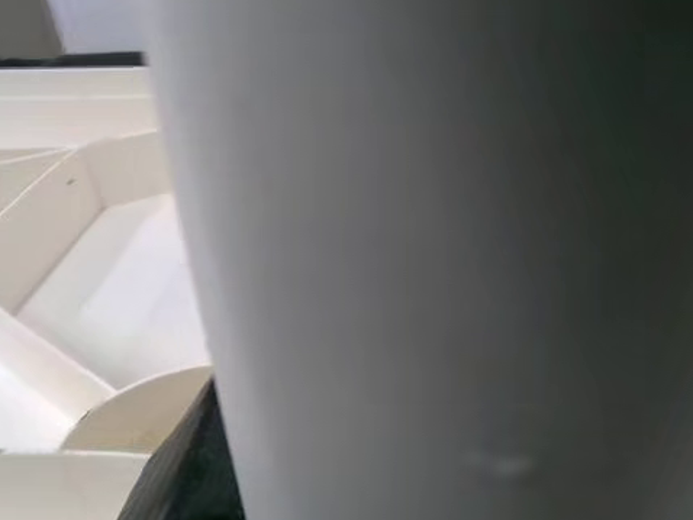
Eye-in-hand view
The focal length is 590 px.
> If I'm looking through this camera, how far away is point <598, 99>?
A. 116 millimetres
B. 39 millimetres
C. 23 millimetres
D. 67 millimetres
B. 39 millimetres
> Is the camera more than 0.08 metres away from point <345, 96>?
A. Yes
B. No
B. No
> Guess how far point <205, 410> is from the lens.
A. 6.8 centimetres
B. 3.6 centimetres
A. 6.8 centimetres
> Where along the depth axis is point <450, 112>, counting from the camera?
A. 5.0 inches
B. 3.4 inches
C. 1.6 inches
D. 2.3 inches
C. 1.6 inches
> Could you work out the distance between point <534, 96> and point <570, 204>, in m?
0.008 metres.
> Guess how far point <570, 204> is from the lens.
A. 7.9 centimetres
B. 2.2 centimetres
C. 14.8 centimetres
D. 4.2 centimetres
D. 4.2 centimetres
